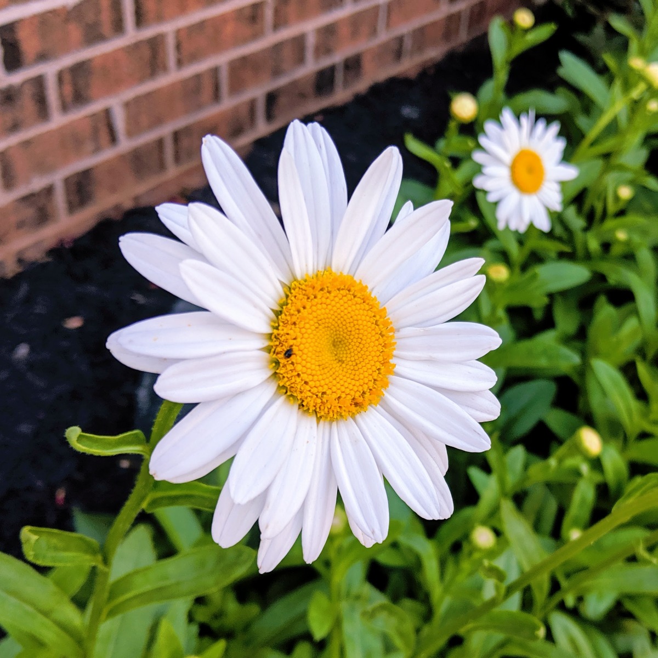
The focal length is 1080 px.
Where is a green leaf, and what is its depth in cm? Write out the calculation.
Location: (179, 577)
Edge pixels: (108, 599), (253, 555)
Apparent size = √((253 − 108)² + (599 − 555)²) = 152 px
Physical size ≈ 3.2 cm
Depth = focal length × physical size ÷ apparent size = 1080 × 3.2 ÷ 152 = 22.7 cm
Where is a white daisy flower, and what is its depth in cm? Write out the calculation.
Location: (311, 348)
Edge pixels: (291, 124), (367, 545)
Apparent size = √((367 − 291)² + (545 − 124)²) = 428 px
Physical size ≈ 8.2 cm
Depth = focal length × physical size ÷ apparent size = 1080 × 8.2 ÷ 428 = 20.7 cm
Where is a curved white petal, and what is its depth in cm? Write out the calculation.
Location: (187, 336)
Edge pixels: (115, 334), (266, 339)
Apparent size = √((266 − 115)² + (339 − 334)²) = 151 px
Physical size ≈ 2.6 cm
Depth = focal length × physical size ÷ apparent size = 1080 × 2.6 ÷ 151 = 18.6 cm
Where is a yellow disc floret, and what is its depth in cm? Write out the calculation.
Location: (332, 346)
Edge pixels: (321, 271), (342, 417)
Apparent size = √((342 − 321)² + (417 − 271)²) = 148 px
Physical size ≈ 2.9 cm
Depth = focal length × physical size ÷ apparent size = 1080 × 2.9 ÷ 148 = 21.2 cm
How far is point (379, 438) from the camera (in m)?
0.212
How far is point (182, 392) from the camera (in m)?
0.183
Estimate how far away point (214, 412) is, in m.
0.192
